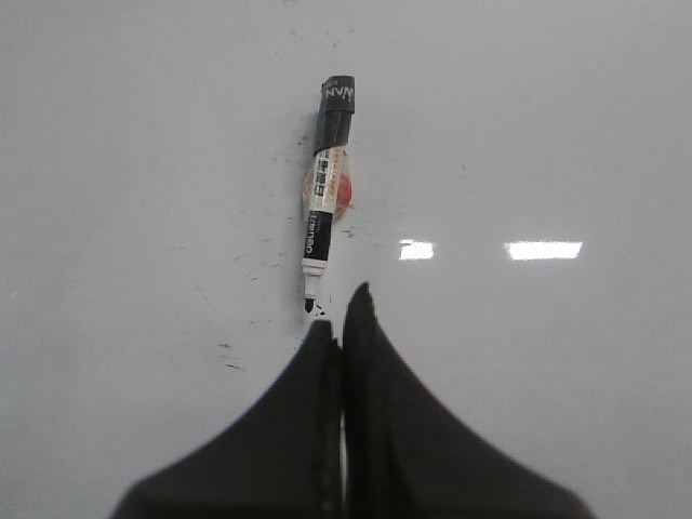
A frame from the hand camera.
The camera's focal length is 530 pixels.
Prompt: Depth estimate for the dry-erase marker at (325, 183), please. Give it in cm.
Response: 30.6 cm

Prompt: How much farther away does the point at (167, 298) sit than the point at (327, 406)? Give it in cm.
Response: 23.0 cm

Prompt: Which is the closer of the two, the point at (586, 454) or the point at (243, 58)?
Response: the point at (586, 454)

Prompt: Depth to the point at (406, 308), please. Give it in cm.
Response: 31.8 cm

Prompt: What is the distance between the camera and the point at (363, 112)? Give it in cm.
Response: 34.1 cm

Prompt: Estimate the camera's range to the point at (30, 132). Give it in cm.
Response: 34.4 cm

